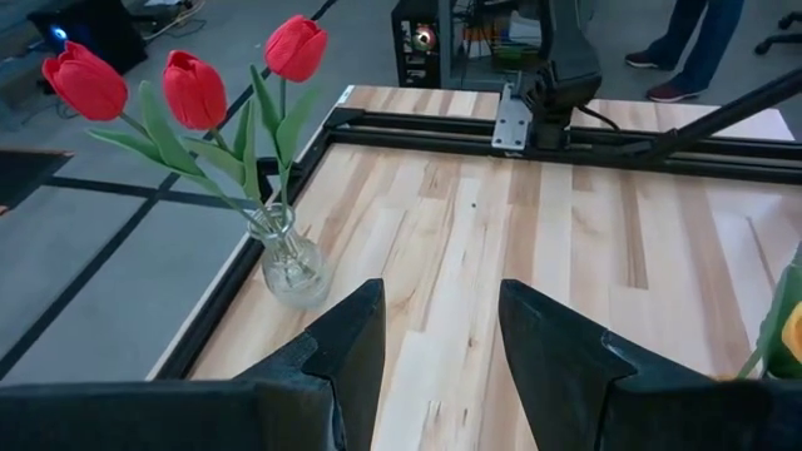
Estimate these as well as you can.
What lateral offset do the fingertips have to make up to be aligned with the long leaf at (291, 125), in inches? It's 4.1 in to the left.
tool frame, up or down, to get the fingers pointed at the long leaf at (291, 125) Shift up.
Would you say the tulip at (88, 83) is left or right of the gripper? Easy: left.
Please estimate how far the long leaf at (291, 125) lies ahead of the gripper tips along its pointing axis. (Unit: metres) Close to 0.241 m.
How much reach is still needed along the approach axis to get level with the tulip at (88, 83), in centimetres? 17.3 cm more.
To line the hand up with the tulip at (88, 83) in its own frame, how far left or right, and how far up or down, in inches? The gripper should go 8.3 in to the left and 2.2 in up.
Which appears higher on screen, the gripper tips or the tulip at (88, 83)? The tulip at (88, 83) is higher in the picture.
